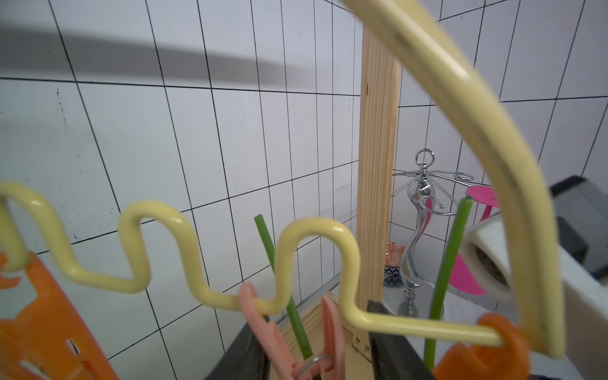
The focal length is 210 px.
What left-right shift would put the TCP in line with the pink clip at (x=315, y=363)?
Seen from the wrist camera, the pink clip at (x=315, y=363) is offset from the fingertips by 0.001m to the right.
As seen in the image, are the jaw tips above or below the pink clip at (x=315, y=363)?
The jaw tips appear above the pink clip at (x=315, y=363) in the image.
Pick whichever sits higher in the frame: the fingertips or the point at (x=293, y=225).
In the frame, the point at (x=293, y=225) appears higher than the fingertips.
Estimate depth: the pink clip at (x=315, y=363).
The pink clip at (x=315, y=363) lies at roughly 0.076m from the camera.
